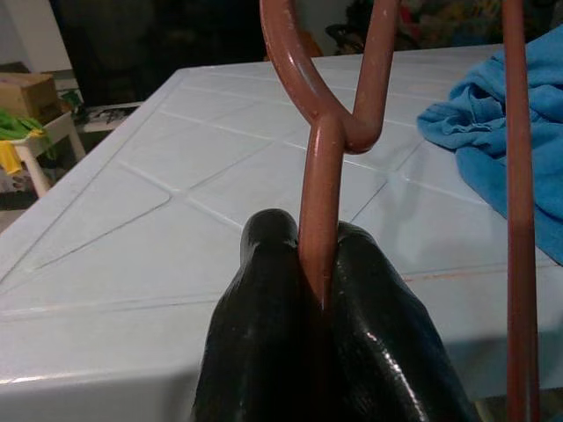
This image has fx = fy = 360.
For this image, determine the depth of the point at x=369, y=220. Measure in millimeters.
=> Approx. 212mm
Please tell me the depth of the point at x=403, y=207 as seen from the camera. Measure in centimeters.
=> Approx. 22.0cm
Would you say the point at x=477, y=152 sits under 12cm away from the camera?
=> No
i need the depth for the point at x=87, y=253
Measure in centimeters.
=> Approx. 20.1cm
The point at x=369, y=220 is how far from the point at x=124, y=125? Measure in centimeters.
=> Approx. 34.5cm
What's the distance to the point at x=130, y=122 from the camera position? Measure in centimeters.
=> Approx. 43.7cm
